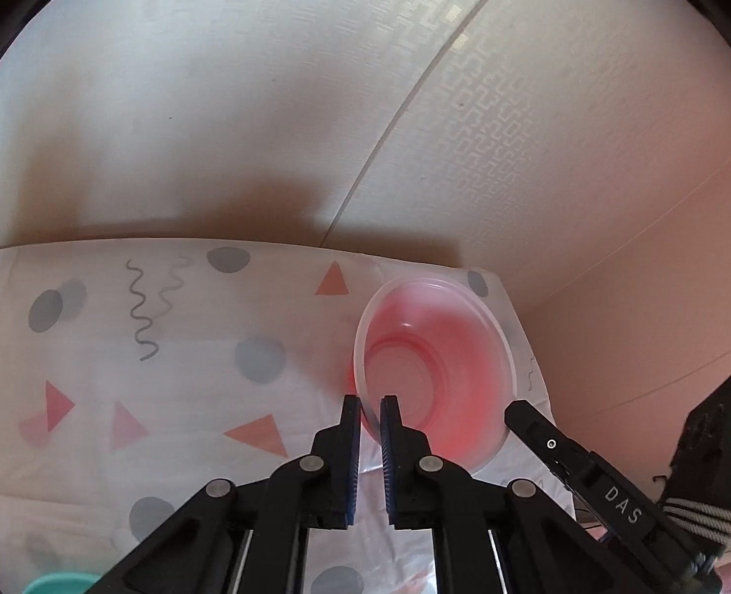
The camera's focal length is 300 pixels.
From the spot at pixel [602, 278], how far is the spot at pixel [583, 481] (inches)? Just the number.
Answer: 28.9
the camera and the spot at pixel [341, 312] less than 11 inches apart?
Answer: Yep.
Give me the range from the camera to the spot at pixel [452, 108]. Measure in inches. Just the number.
Answer: 7.1
For this image, is the spot at pixel [602, 278] less than 10 inches away from the camera?
Answer: Nope.
Can you tell me which is farther away, the spot at pixel [301, 125] or the spot at pixel [282, 174]?
Answer: spot at pixel [282, 174]
i need the depth for the spot at pixel [583, 481]
Measure in inches. Just the number.
Answer: 3.0
